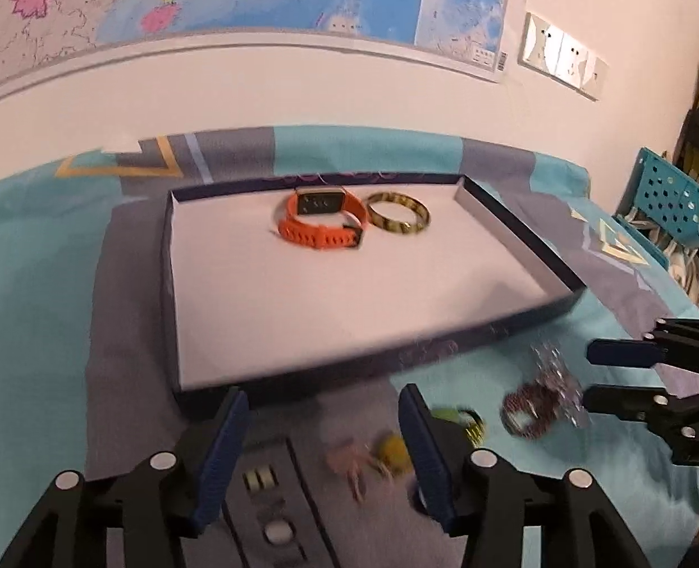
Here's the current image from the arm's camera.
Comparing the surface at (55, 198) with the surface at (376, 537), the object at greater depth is the surface at (55, 198).
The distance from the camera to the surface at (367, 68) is 0.34 metres.
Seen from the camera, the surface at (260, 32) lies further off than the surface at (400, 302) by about 0.04 metres.
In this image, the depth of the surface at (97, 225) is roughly 0.25 metres.
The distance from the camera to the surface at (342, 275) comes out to 0.24 metres.
